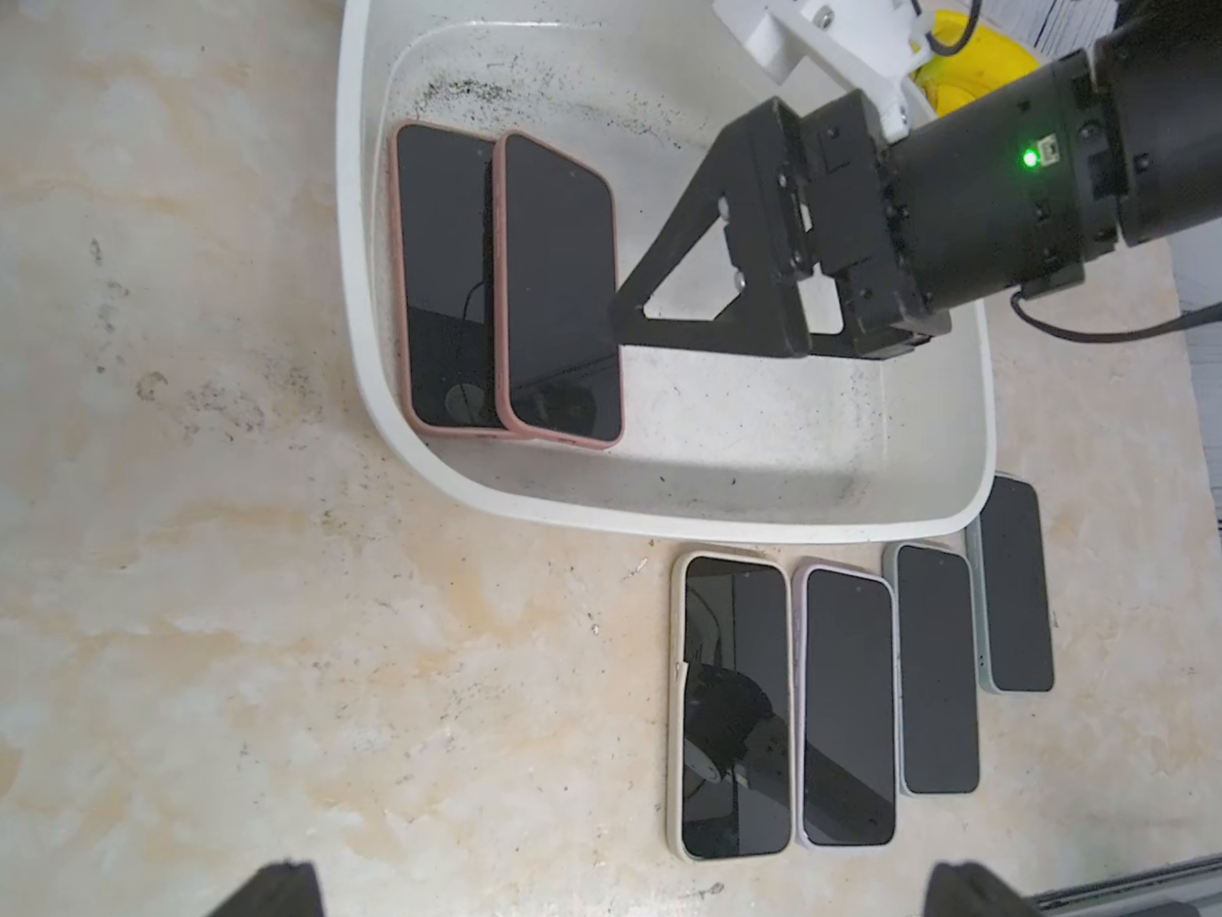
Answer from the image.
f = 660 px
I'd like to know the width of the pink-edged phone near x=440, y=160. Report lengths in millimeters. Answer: Approximately 44 millimeters
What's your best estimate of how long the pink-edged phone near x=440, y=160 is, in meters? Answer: Approximately 0.144 meters
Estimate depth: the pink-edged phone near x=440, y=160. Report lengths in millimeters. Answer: Approximately 319 millimeters
